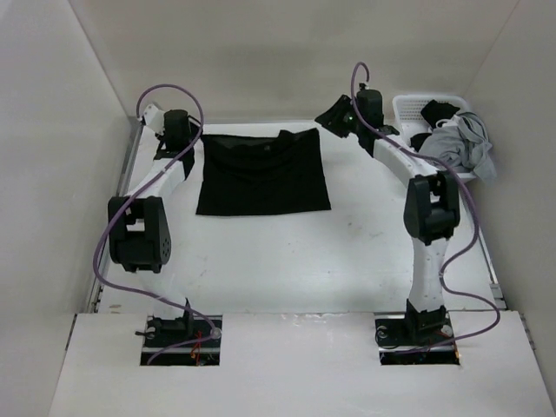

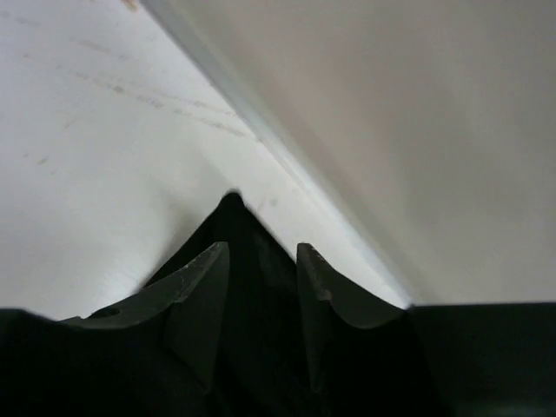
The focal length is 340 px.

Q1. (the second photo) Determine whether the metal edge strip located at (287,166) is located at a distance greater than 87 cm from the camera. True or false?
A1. False

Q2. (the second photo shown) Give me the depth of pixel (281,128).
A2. 40.0 cm

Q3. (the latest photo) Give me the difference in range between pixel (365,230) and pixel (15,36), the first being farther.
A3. 20.2 cm

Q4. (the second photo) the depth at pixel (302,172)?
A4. 42.3 cm

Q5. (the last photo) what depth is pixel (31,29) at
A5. 26.6 cm

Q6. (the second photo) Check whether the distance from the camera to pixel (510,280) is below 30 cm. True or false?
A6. False

